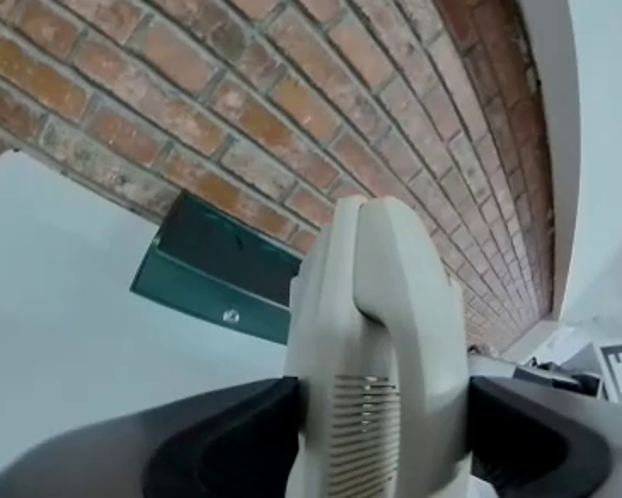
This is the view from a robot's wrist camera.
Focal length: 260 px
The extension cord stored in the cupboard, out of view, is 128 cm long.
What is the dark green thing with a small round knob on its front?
A box-shaped container
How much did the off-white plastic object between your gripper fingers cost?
I can't tell its price from the photo.
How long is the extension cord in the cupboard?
128 cm
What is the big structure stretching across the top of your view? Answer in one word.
Wall
quick q: the point at (556,328) farther from cam than the point at (242,58)?
yes
Say the depth of the point located at (433,405). Report lengths in inches. Just the number.
2.4
